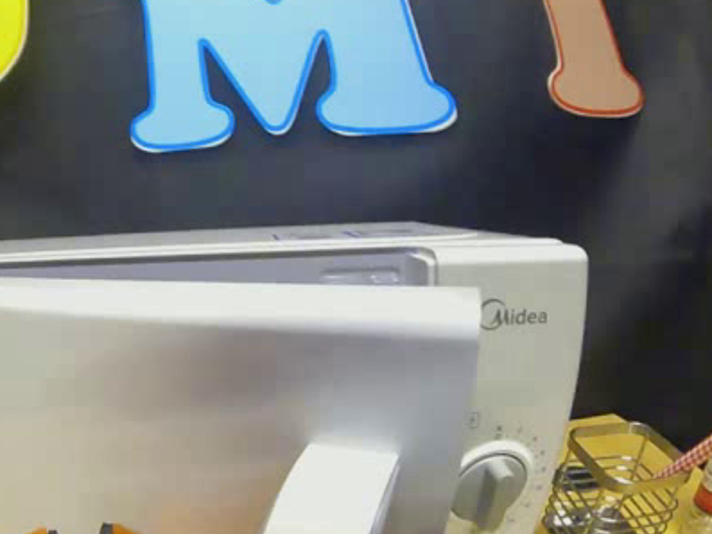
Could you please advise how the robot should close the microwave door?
Push it shut gently
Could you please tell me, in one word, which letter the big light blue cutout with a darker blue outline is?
M
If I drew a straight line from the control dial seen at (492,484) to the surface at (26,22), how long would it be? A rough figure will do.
Around 26 inches, point to point.
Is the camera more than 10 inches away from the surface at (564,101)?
Yes
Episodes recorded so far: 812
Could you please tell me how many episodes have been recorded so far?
812 episodes
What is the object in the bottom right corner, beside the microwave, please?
A wire basket
